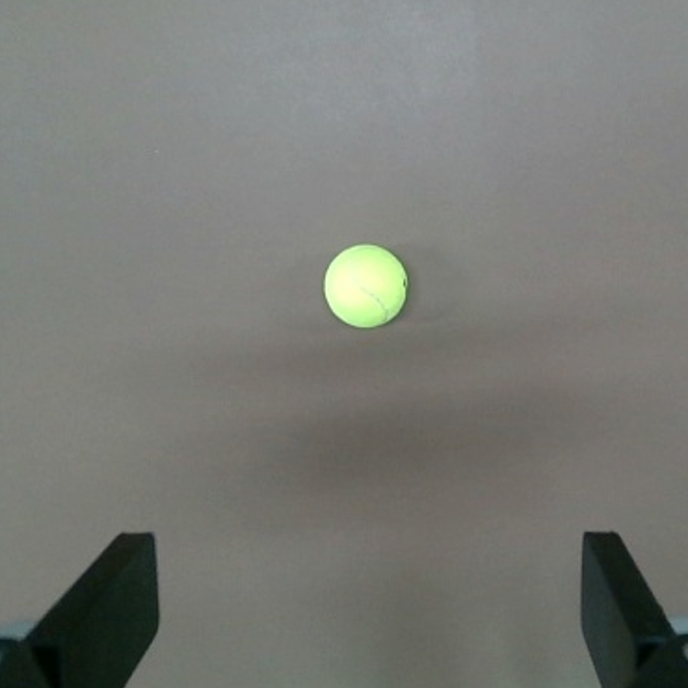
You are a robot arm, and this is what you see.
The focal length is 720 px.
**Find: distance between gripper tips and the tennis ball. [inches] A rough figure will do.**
15

